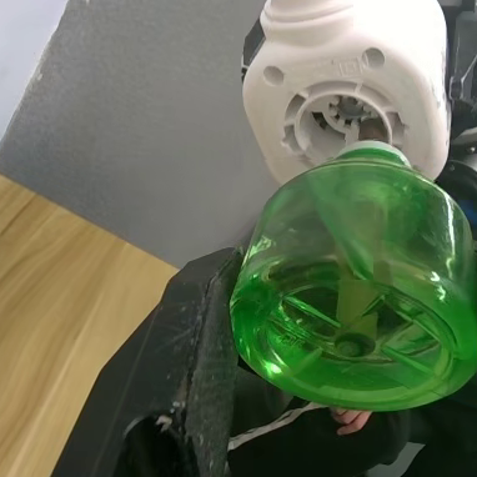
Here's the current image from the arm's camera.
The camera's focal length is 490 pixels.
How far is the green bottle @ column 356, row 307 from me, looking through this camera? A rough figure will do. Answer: 8 cm
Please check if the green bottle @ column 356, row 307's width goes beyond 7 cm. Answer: No
